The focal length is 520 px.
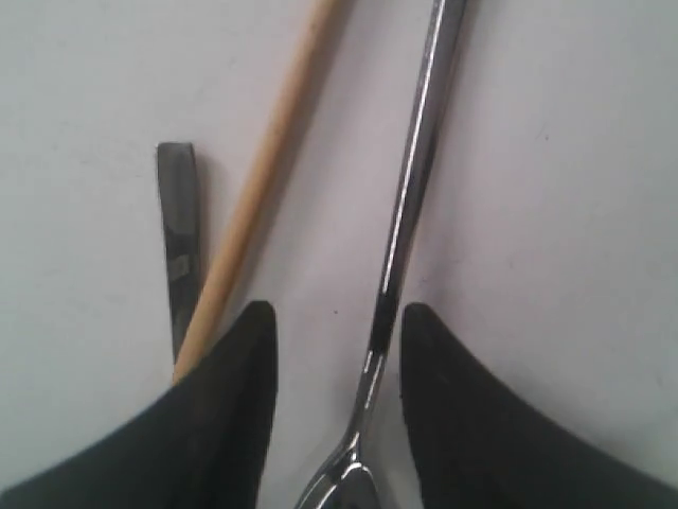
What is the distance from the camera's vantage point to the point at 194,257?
14.1 centimetres

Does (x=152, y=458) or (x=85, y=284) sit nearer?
(x=152, y=458)

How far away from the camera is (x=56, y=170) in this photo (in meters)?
0.142

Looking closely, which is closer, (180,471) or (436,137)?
(180,471)

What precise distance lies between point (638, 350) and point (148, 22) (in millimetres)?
155

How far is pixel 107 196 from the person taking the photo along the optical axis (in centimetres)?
14.2

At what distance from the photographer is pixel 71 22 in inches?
5.53

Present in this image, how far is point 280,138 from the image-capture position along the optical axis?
5.48 inches

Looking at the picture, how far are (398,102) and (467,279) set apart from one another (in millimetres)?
50

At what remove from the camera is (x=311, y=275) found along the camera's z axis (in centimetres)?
14.1

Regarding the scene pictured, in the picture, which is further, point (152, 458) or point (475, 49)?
point (475, 49)

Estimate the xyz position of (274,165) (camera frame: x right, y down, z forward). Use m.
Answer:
(-0.017, -0.018, 0.140)

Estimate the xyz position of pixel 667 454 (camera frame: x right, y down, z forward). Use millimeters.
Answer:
(86, 57, 137)

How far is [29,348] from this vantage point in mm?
144

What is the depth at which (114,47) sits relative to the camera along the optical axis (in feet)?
0.460

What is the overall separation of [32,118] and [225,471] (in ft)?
0.388

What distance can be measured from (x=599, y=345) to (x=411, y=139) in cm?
7.3

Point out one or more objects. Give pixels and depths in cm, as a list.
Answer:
- wooden chopstick (264, 169): 13.9 cm
- steel spoon (409, 200): 13.8 cm
- flat metal handle (177, 232): 14.1 cm
- table (551, 211): 13.6 cm
